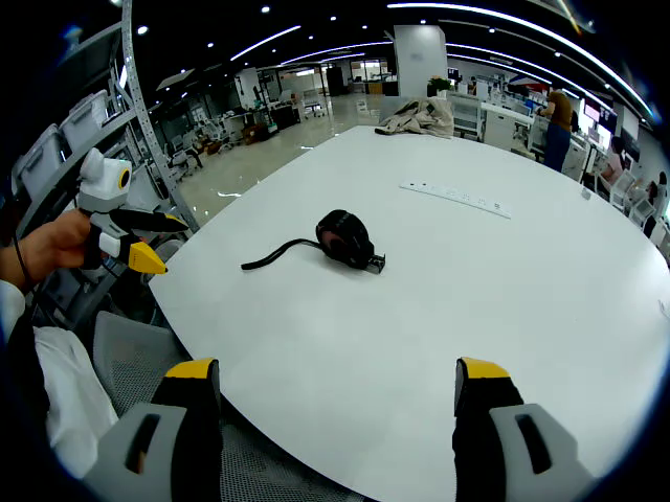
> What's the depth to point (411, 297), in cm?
That's 31.4 centimetres.
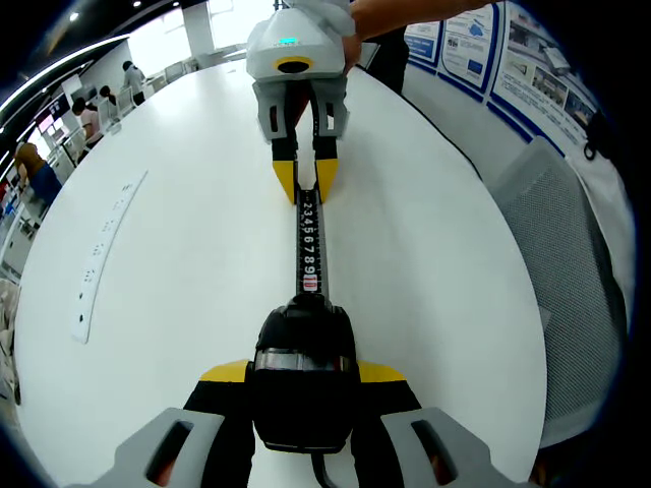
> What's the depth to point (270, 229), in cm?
That's 20.8 centimetres.
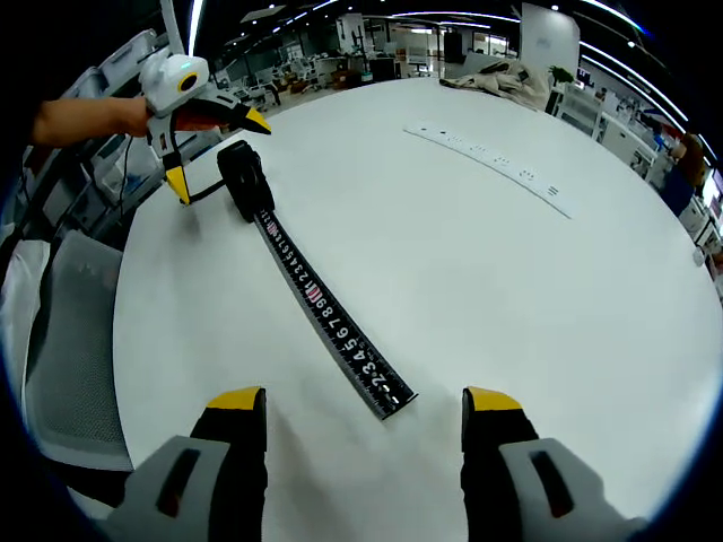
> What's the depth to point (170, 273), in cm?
That's 23.1 centimetres.
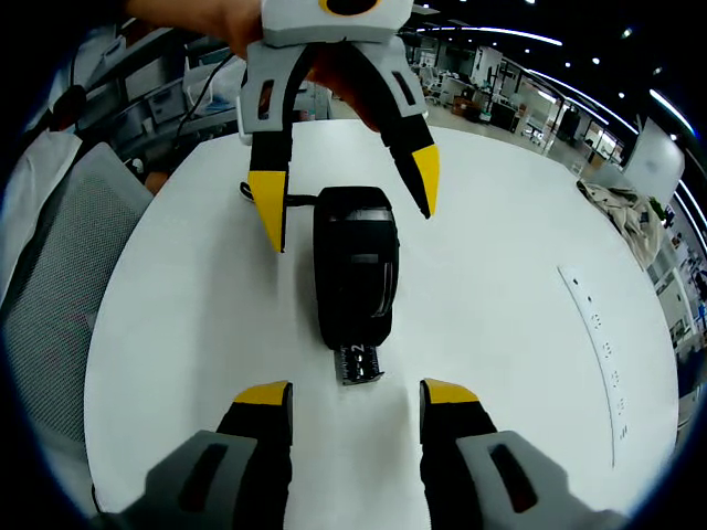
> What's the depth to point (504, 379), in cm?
That's 14.2 centimetres.
